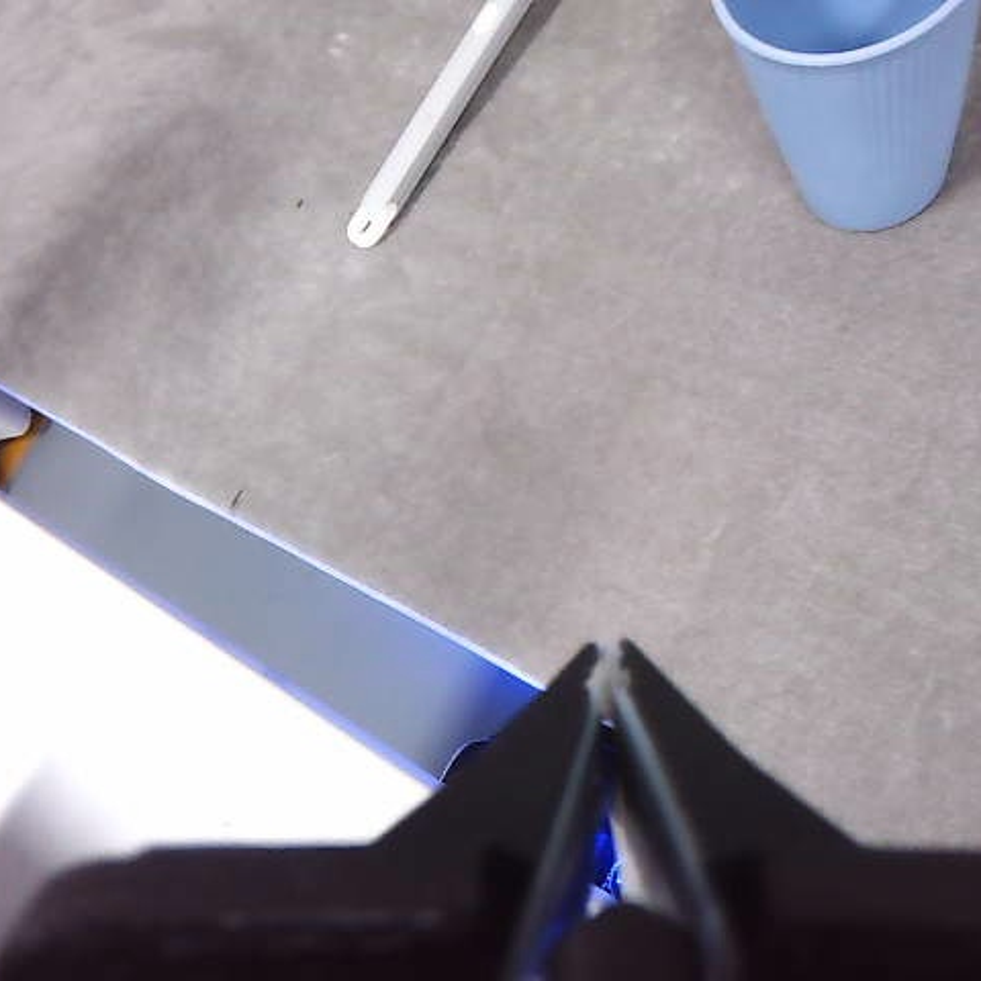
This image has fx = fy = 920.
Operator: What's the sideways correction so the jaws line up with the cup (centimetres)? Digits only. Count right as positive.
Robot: 7.1
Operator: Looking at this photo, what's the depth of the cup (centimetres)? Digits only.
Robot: 26.7
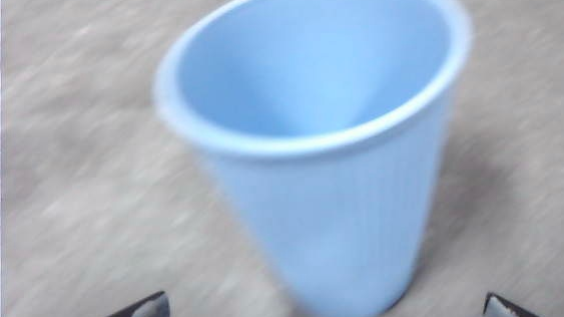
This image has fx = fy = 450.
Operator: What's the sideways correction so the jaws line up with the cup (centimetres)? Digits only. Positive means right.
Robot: -0.8
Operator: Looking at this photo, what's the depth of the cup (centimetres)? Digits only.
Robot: 17.6
